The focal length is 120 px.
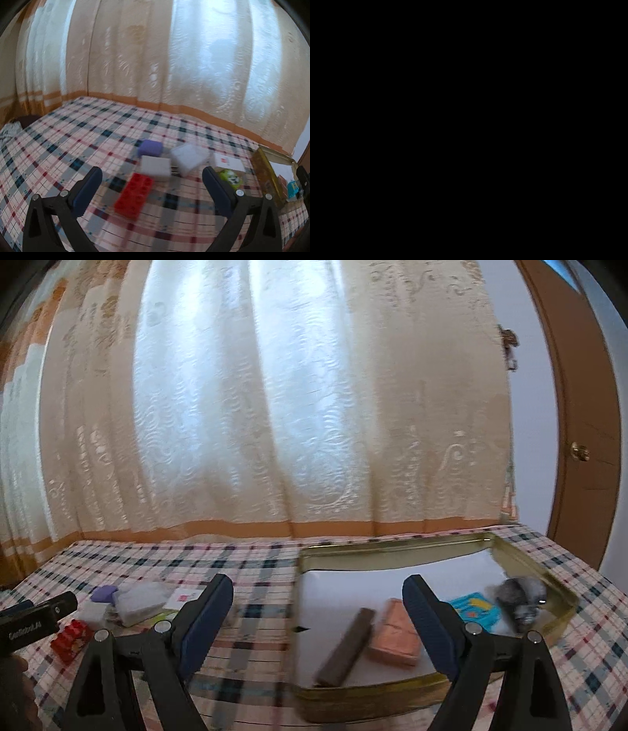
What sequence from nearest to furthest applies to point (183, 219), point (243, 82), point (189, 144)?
point (183, 219), point (189, 144), point (243, 82)

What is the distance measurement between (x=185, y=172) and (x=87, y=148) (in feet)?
0.620

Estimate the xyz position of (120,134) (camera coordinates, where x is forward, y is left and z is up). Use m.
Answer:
(0.267, 0.079, -0.020)

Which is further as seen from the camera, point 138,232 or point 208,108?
point 208,108

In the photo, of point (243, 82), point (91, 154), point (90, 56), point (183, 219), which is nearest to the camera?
point (183, 219)

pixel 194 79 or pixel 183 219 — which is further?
pixel 194 79

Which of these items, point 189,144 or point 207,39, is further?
point 207,39

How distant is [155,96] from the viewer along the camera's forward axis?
0.391 meters

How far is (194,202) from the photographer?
0.148 metres

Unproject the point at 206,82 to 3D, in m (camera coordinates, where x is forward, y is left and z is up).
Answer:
(0.351, -0.168, 0.146)

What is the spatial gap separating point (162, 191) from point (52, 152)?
8.81 inches

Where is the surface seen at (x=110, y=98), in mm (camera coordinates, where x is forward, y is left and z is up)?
(436, 174, 109)

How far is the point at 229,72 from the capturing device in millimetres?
290

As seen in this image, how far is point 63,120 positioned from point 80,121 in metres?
0.062

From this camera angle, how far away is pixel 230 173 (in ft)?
0.556

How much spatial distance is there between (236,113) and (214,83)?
13.3 centimetres

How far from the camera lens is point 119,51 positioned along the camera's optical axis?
33.9cm

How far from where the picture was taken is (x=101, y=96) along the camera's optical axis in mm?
441

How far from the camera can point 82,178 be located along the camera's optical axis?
0.150 metres

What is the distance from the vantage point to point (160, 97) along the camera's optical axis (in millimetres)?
389

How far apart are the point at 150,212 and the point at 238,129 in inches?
16.38

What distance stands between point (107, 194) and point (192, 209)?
4.90 inches

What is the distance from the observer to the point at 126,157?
0.697 ft
